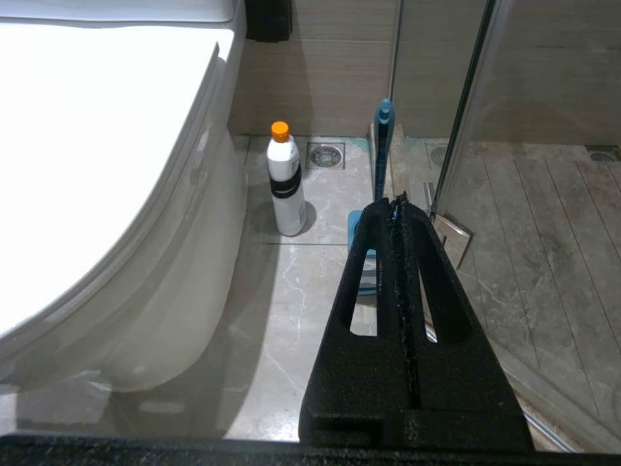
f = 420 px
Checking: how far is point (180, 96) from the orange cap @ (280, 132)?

0.220 m

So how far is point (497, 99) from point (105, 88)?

0.474 m

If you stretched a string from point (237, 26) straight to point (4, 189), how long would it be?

0.389 m

